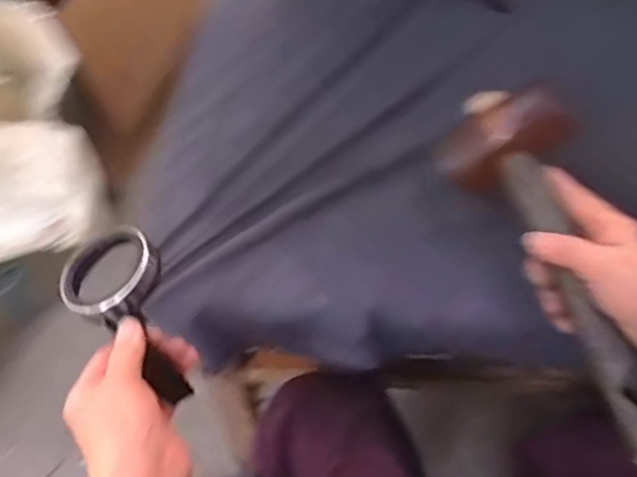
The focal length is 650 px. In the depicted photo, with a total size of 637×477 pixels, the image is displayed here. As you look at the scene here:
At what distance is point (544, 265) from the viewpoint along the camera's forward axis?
1.526 feet

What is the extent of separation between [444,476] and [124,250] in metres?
0.59

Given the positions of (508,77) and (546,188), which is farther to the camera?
(508,77)

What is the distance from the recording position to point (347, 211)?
0.55 metres

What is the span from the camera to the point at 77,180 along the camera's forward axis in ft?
2.17

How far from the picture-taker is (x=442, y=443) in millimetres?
877

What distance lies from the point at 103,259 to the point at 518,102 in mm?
343

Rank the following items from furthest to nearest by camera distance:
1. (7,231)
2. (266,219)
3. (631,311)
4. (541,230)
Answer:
(7,231) > (266,219) > (541,230) > (631,311)

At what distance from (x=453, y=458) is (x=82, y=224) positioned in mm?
561

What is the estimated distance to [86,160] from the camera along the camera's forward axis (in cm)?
66.2

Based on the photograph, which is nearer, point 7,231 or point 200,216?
point 200,216

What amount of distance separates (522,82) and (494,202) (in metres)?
0.36

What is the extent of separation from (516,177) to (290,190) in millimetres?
193

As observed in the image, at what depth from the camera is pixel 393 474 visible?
1.625ft

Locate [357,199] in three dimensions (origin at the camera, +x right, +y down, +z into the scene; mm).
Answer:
(32, -33, 543)

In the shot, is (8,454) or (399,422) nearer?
(399,422)

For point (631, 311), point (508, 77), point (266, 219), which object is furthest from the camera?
point (508, 77)

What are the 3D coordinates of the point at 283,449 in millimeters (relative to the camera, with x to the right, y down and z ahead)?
(-28, 170, 523)

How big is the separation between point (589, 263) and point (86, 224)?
0.48 metres

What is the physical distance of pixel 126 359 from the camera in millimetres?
404

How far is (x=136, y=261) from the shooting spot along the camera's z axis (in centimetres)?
45.5

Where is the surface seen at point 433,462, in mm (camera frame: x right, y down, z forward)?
(153, 297, 873)

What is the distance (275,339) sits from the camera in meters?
0.50
